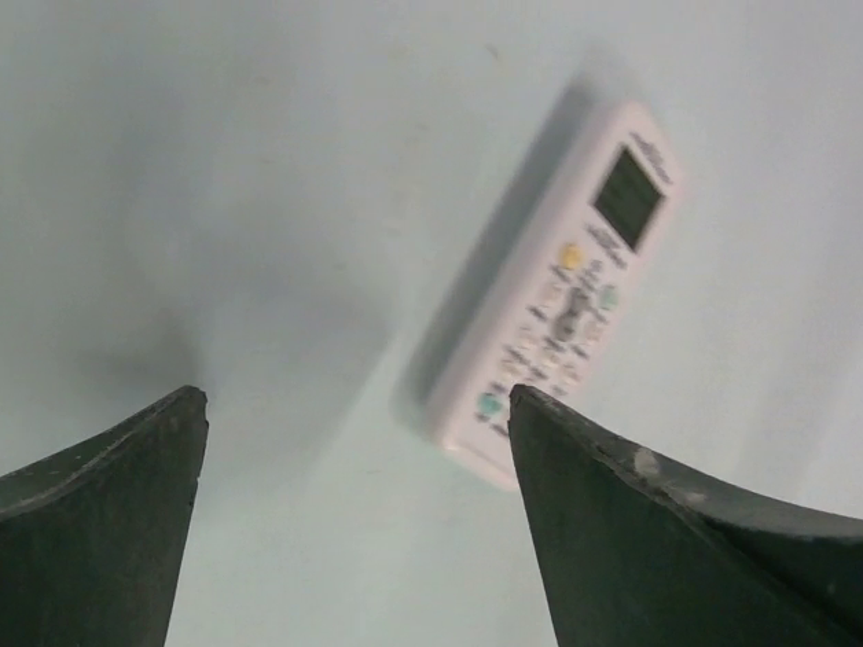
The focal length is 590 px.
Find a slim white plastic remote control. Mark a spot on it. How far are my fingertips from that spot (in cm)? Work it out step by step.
Where the fingertips would meet: at (357, 400), depth ≈ 14.9 cm
Slim white plastic remote control: at (554, 301), depth ≈ 18.9 cm
Ahead = object depth - fingertip depth = 18.9 - 14.9 = 4.0 cm
Right of the fingertips ≈ 6.3 cm
Down from the fingertips ≈ -2.7 cm
Total distance = sqrt(ahead^2 + right^2 + down^2) = sqrt(4.0^2 + 6.3^2 + (-2.7)^2) = 7.9 cm
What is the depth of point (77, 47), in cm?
13.1
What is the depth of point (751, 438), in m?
0.308
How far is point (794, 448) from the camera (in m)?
0.337
